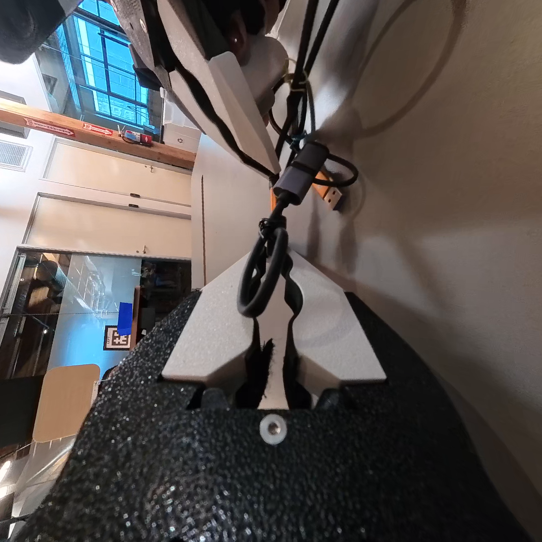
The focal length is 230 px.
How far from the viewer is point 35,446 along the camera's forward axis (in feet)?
8.562

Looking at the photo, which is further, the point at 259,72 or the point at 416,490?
the point at 259,72

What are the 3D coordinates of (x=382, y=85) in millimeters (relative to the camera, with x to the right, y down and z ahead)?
(61, -101, 124)

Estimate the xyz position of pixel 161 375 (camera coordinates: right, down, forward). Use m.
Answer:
(-0.031, 0.029, 0.064)

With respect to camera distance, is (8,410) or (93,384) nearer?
(8,410)

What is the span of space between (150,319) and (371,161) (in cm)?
172.3

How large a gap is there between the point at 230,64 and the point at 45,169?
5.270m

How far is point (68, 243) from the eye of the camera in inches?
135.75

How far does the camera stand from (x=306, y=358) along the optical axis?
0.069 m

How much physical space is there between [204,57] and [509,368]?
0.184m

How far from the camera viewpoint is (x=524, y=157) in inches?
2.91

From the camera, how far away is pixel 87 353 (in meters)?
3.064

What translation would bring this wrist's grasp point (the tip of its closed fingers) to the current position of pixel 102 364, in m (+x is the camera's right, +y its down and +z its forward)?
(-2.285, 1.289, 2.933)

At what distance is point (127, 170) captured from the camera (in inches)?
170.85

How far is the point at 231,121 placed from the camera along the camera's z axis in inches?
5.22

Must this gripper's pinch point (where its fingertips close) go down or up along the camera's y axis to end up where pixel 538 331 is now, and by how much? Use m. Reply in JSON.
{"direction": "down", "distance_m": 0.034}

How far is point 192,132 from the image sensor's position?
13.102 feet

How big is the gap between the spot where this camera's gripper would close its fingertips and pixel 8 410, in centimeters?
164.5

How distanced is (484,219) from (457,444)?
74mm

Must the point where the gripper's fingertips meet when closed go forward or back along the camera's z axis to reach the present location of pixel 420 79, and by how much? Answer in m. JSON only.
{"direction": "back", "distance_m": 0.046}

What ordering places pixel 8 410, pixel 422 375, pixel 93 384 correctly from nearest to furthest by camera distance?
1. pixel 422 375
2. pixel 8 410
3. pixel 93 384

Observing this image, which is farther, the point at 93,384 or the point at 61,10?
the point at 93,384

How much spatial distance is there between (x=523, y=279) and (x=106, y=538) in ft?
0.393

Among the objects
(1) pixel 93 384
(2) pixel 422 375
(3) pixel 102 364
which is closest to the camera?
(2) pixel 422 375

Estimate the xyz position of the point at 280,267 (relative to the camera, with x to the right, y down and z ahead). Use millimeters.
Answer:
(4, -2, 98)

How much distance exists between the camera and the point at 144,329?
152.1cm

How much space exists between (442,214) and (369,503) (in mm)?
100
